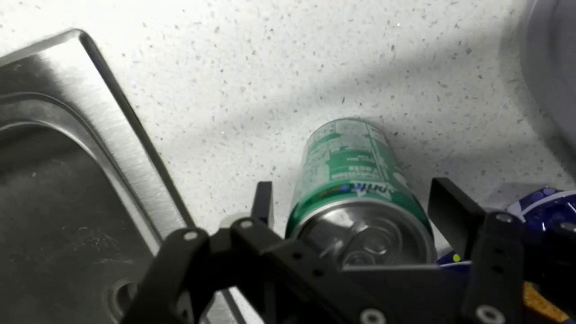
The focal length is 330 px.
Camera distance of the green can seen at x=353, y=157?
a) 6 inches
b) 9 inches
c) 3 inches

a)

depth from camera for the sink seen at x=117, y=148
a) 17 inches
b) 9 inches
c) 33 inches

b)

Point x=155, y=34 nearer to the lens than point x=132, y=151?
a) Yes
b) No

a)

